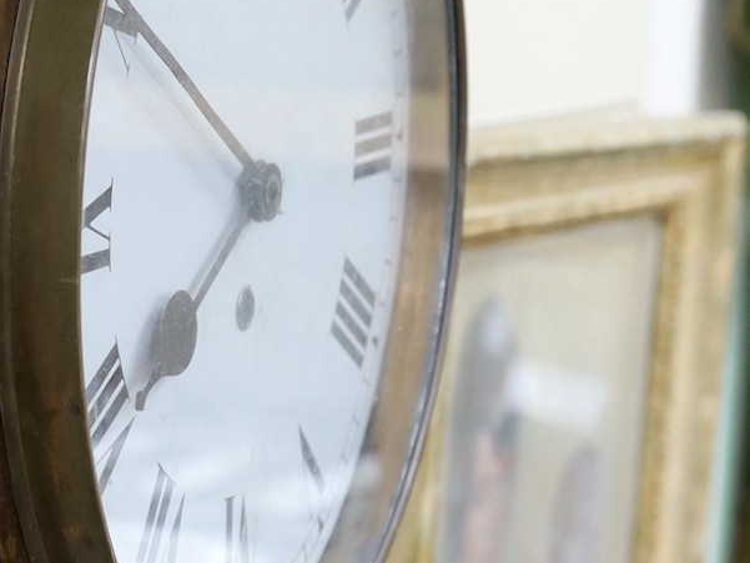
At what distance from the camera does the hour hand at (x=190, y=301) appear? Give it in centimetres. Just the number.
76.2

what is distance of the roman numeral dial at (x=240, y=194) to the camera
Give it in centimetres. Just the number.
78.2

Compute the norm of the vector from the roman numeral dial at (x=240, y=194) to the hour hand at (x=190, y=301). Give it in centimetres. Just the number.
3.9

